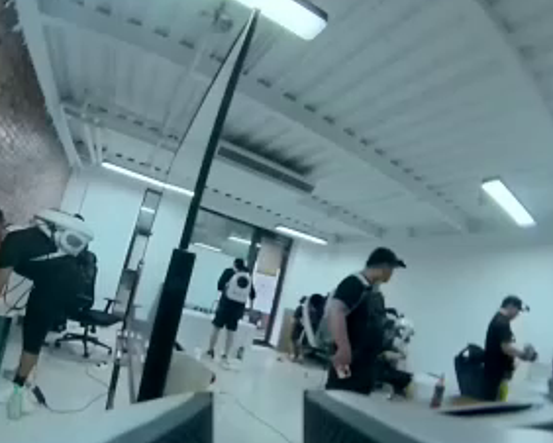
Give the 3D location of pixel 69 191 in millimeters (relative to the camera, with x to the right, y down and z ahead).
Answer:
(-2781, -467, 3437)

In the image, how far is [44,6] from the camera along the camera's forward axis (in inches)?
56.90

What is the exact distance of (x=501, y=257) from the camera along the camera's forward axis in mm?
3230

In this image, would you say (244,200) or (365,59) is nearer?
(365,59)

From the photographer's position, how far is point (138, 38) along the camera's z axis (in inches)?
70.84

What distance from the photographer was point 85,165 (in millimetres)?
3562

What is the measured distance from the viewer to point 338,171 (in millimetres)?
3415

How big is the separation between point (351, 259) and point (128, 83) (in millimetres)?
3791

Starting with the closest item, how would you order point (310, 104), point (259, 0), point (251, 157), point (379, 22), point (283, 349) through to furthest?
1. point (259, 0)
2. point (379, 22)
3. point (310, 104)
4. point (251, 157)
5. point (283, 349)

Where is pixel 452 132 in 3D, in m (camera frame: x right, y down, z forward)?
(1.487, -0.768, 2.326)

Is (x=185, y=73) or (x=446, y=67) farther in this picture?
(x=185, y=73)

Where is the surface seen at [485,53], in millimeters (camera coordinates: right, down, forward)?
(1292, -1042, 1534)

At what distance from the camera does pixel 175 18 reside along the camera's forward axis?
1750 mm

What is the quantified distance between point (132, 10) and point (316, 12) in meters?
1.341

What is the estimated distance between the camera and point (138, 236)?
382.9cm

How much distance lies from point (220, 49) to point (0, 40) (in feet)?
4.733

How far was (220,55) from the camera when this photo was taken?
207.1cm

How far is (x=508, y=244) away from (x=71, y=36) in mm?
4982

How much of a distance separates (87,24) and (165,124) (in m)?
1.462

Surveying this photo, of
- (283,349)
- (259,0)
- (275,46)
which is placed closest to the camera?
(259,0)

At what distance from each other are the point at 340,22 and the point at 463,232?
3.290 metres

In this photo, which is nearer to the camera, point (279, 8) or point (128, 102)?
point (279, 8)

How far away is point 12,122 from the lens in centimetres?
164.0
